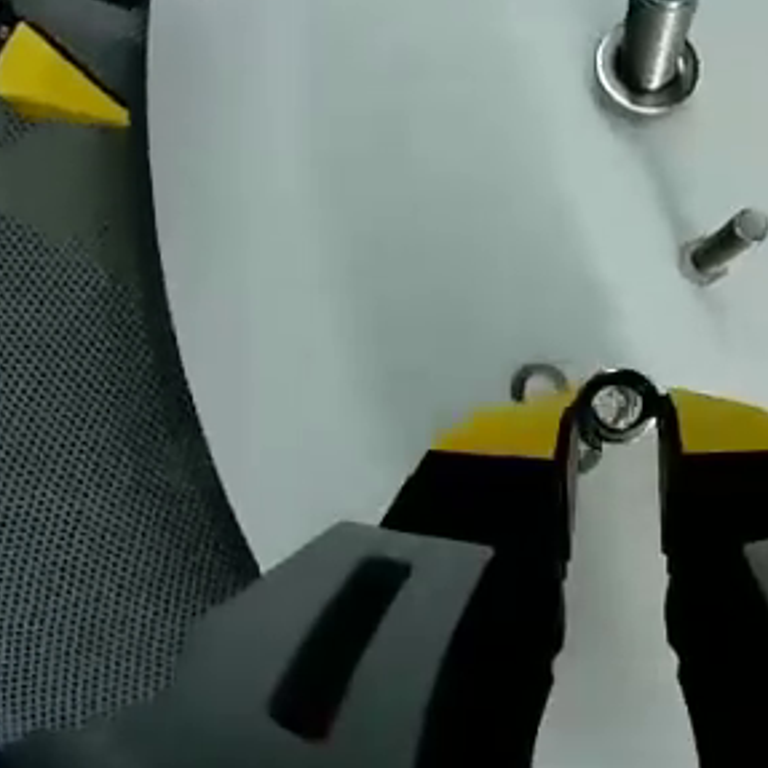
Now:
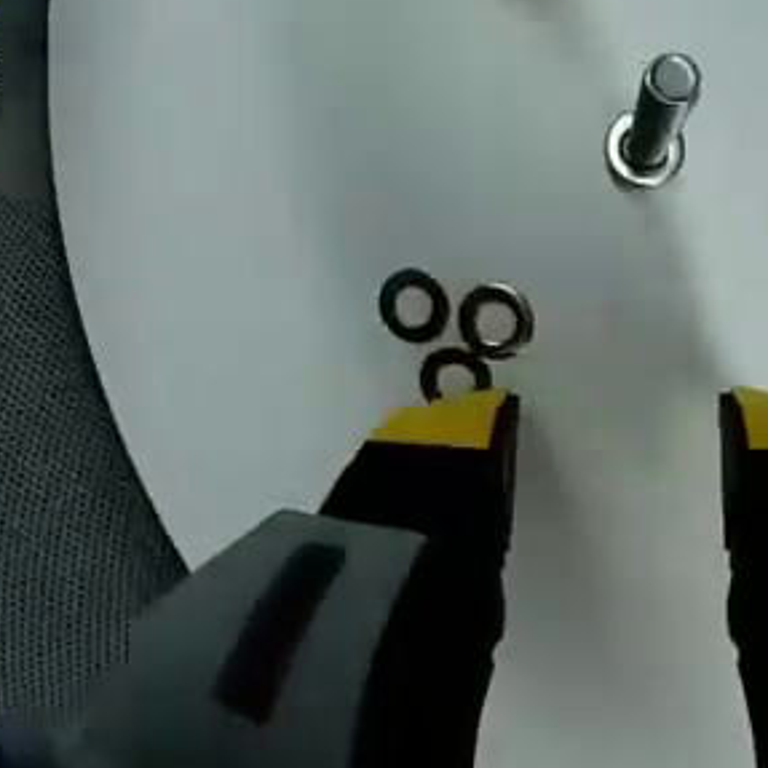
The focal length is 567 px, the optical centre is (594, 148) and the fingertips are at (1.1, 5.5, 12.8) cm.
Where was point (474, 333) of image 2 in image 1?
[592, 410]
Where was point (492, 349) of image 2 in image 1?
[604, 422]
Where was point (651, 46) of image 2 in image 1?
[734, 201]
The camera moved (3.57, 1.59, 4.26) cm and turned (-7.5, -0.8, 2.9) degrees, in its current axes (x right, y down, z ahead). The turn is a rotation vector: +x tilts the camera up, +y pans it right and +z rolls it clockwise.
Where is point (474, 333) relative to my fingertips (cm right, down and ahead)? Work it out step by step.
Same point in image 1: (592, 410)
Lens distortion: significant, but it mostly cancels in the depth
Without the rotation = (592, 410) rotated by (7.5, 0.8, -2.9) degrees = (611, 324)
Disparity in x = 611 - 474 = 137 px
Pixels from centre = 611 - 594 = 17 px
Depth = (focal length × move right - pixels from centre × move ahead) / disparity = (567 × 3.57 - 17 × 4.26) / 137 = (2024.19 - 72.42) / 137 = 1951.77 / 137 = 14.2 cm
Right of the camera ≈ -3.2 cm
Down from the camera ≈ 4.9 cm
Offset = (right, down, depth) - fingertips = (-3.2, 4.9, 14.2) - (1.1, 5.5, 12.8) = (-4.3, -0.6, 1.4) cm
Between the fingers? maybe
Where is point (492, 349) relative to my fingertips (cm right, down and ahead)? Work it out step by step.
Same point in image 1: (604, 422)
Lens distortion: significant, but it mostly cancels in the depth
Without the rotation = (604, 422) rotated by (7.5, 0.8, -2.9) degrees = (623, 335)
Disparity in x = 623 - 492 = 131 px
Pixels from centre = 623 - 594 = 29 px
Depth = (focal length × move right - pixels from centre × move ahead) / disparity = (567 × 3.57 - 29 × 4.26) / 131 = (2024.19 - 123.54) / 131 = 1900.65 / 131 = 14.5 cm
Right of the camera ≈ -2.8 cm
Down from the camera ≈ 5.4 cm
Offset = (right, down, depth) - fingertips = (-2.8, 5.4, 14.5) - (1.1, 5.5, 12.8) = (-3.9, -0.1, 1.7) cm
Between the fingers? no
